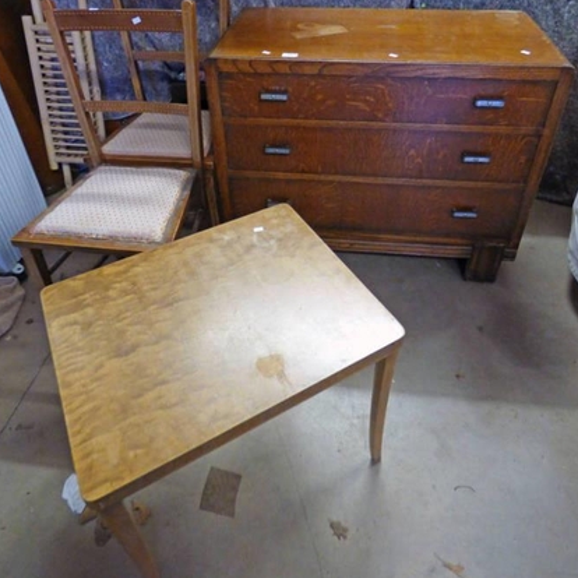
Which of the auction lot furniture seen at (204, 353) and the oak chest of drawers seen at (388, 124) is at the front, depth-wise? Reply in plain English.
Out of the auction lot furniture seen at (204, 353) and the oak chest of drawers seen at (388, 124), closest to the camera is the auction lot furniture.
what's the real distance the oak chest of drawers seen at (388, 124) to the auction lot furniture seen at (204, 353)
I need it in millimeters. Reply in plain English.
The estimated distance from the auction lot furniture seen at (204, 353) to the oak chest of drawers seen at (388, 124) is 803mm.
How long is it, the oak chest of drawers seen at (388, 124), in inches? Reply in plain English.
A ruler laid along the oak chest of drawers seen at (388, 124) would read about 36.3in.
